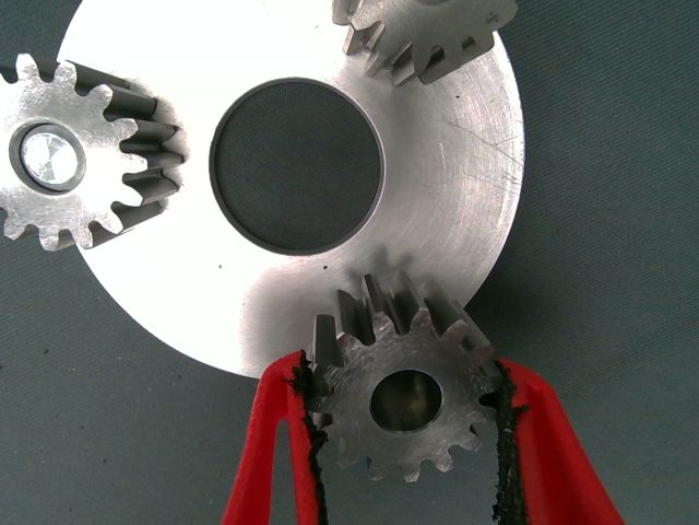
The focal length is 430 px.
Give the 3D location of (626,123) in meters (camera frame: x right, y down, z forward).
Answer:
(0.085, -0.046, 0.133)

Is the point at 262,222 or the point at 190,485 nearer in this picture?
the point at 262,222

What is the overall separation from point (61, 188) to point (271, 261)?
0.06 metres

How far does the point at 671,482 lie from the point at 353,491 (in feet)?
0.43

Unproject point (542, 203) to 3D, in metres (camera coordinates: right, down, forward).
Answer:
(0.060, -0.020, 0.138)

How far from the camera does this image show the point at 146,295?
127mm

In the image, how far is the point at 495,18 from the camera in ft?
0.30

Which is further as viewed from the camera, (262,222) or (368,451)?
(262,222)

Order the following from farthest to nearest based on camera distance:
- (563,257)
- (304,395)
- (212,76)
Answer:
(563,257) → (212,76) → (304,395)

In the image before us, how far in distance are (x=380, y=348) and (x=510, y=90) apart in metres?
0.09

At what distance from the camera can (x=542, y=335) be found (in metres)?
0.15

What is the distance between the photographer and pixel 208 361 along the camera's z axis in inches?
5.31

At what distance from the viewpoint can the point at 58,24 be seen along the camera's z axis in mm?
111

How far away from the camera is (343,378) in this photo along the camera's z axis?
8.6cm

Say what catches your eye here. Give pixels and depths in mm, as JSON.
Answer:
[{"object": "carrier pin", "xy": [49, 156], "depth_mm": 91}, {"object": "shiny silver disc", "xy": [459, 209], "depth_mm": 130}, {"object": "small silver-grey gear", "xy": [399, 399], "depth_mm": 93}]

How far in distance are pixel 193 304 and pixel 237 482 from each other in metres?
0.07

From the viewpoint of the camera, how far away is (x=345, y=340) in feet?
0.28

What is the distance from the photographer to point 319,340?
0.09 metres
